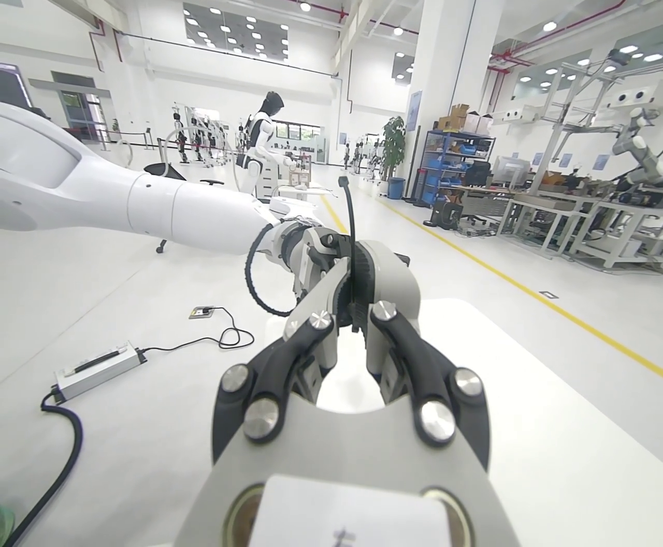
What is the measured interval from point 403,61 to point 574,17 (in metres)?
3.481

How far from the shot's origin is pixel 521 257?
10.216 ft

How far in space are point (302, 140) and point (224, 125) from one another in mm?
2073

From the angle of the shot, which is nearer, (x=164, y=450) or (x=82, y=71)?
(x=164, y=450)

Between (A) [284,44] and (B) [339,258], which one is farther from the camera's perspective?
(A) [284,44]

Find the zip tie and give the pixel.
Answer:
(352, 244)

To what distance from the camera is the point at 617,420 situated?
116.1cm

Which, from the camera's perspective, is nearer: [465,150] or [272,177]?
[272,177]

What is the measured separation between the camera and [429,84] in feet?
15.144

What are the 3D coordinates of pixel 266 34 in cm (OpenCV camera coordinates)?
(-219.4, -572.1, 595.6)

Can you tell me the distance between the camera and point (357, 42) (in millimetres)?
6258

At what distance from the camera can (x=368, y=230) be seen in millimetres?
3459

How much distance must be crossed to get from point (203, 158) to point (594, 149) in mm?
7794

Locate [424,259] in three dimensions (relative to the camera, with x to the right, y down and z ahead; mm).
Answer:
(865, 45, 2733)

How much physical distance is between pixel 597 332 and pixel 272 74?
8170 mm

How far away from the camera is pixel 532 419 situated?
401 millimetres

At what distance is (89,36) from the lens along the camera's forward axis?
5126mm

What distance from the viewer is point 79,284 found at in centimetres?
162.2
